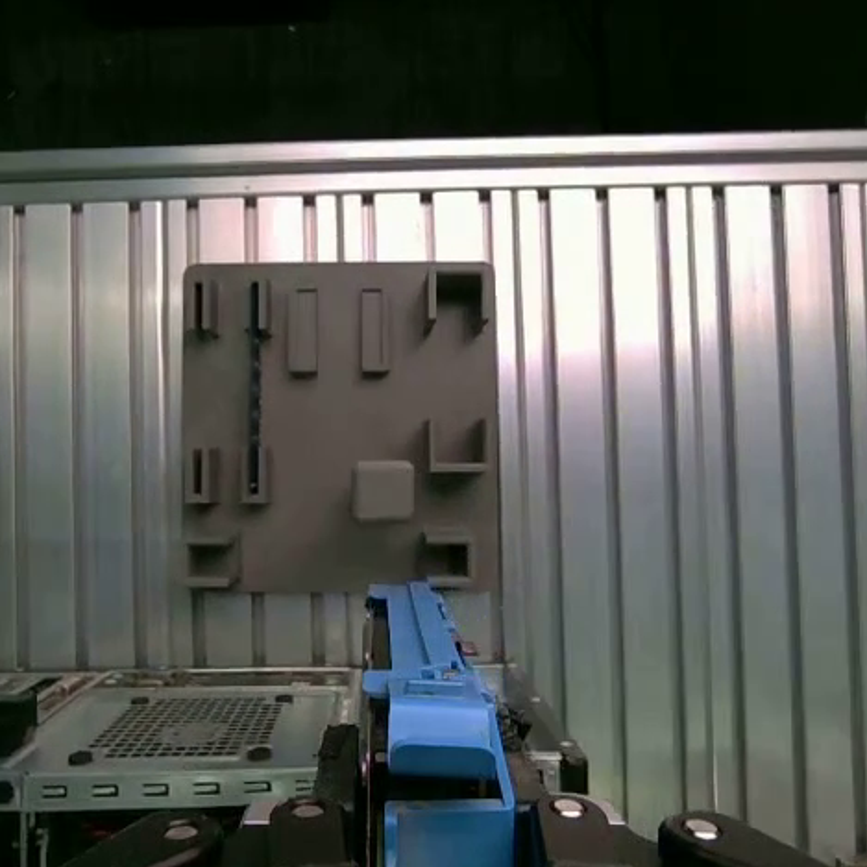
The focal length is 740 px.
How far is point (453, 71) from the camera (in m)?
1.295
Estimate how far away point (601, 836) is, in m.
0.105
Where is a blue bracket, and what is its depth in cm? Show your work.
Position in the image: (444, 731)
Edge pixels: (389, 742), (498, 729)
Size in pixels = √((498 − 389)² + (742 − 729)²) = 110 px
Real size ≈ 2.0 cm
Depth = focal length × real size / size in pixels = 740 × 2.0 / 110 = 13.5 cm
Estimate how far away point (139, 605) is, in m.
0.484
